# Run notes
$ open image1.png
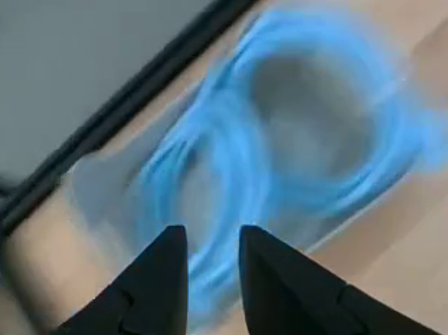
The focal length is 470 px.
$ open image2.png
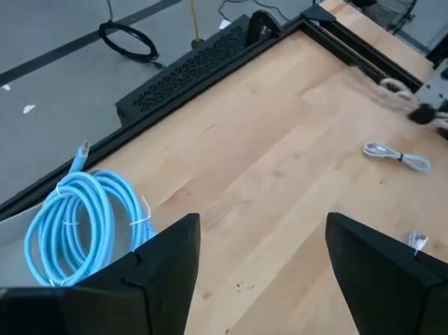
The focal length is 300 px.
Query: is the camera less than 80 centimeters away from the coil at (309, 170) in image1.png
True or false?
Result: True
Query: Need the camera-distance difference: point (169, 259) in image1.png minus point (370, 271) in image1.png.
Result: I'd say -25.5 centimeters.
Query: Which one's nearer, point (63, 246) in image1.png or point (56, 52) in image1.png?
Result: Point (63, 246) in image1.png sits closer.
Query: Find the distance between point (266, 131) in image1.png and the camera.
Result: Depth: 37.1 centimeters.
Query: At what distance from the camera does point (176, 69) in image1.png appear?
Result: I'd say 38.7 centimeters.
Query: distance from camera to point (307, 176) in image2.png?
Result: Around 50.0 centimeters.
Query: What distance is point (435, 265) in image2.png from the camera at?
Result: About 6.5 centimeters.
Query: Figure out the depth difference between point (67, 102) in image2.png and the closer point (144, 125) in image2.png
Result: Depth difference is 102.6 centimeters.
